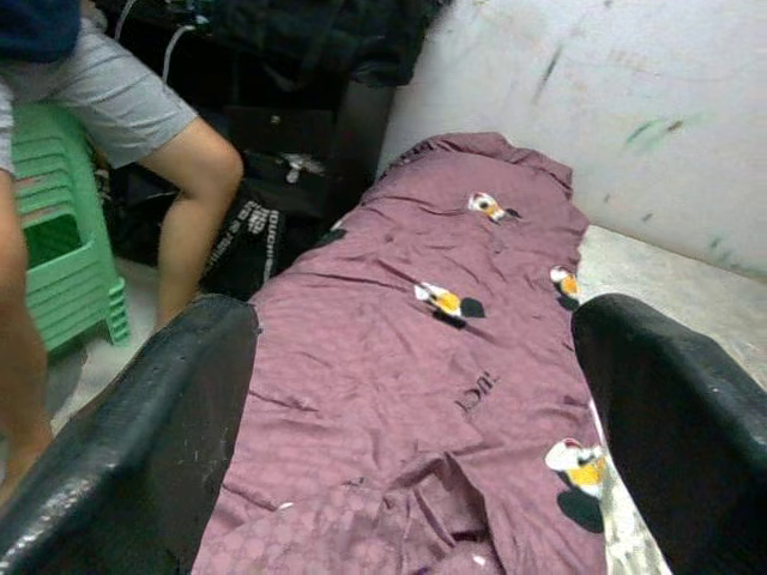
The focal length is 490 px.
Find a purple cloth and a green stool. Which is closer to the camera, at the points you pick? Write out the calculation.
Purple cloth: at (398, 430), depth ≈ 56.0 cm
Green stool: at (76, 288), depth ≈ 94.8 cm
Comparison: 56.0 < 94.8
Answer: purple cloth
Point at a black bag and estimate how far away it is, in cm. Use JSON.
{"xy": [368, 41], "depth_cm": 103.2}
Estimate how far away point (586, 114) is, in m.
1.29
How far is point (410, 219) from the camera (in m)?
1.04
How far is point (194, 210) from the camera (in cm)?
99.5
